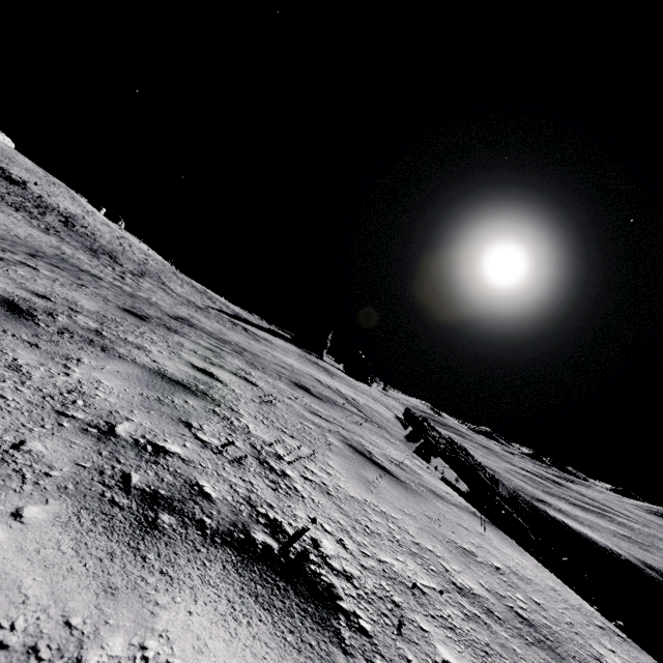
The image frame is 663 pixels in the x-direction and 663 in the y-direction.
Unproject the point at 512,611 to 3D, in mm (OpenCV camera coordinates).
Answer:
(1173, 1818, 2150)

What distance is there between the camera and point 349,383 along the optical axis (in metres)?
29.3

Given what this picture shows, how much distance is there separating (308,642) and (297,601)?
0.15 meters

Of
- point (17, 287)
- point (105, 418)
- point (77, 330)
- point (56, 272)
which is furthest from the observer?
point (56, 272)

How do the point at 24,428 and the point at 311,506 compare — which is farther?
the point at 311,506

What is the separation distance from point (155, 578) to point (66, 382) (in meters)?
1.53

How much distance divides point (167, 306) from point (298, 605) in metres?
18.6

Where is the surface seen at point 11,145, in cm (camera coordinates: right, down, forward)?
(-6104, -3551, 6331)

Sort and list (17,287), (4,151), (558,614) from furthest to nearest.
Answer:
(4,151) > (17,287) > (558,614)

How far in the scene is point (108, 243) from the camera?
37.5 meters

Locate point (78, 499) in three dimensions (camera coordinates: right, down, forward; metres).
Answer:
(-0.82, 0.55, 1.08)

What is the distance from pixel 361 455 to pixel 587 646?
245cm

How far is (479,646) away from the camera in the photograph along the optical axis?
152 centimetres

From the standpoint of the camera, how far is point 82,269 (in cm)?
1481

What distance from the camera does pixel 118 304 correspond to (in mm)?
7625

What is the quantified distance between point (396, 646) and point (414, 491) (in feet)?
9.22

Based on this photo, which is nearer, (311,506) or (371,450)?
(311,506)

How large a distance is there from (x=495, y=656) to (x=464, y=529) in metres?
2.00

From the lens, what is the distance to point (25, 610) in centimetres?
70

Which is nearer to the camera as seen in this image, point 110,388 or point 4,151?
point 110,388

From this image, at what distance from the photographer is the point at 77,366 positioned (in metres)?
2.30

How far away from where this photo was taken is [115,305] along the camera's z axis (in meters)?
7.12

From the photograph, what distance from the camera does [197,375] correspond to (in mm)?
3793
